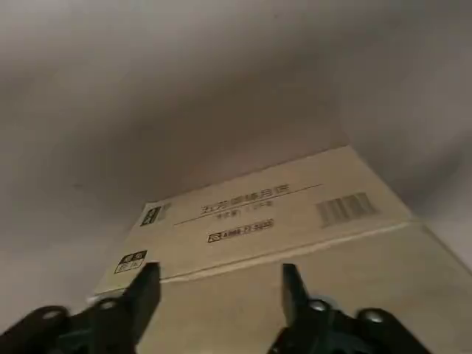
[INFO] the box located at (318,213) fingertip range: 6.9 inches
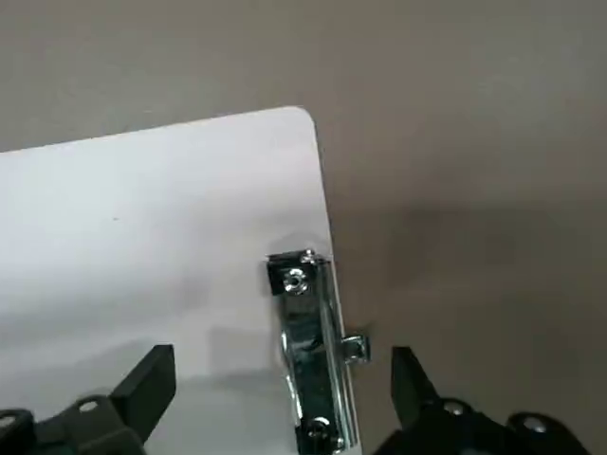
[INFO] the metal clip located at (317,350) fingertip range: 0.6 inches
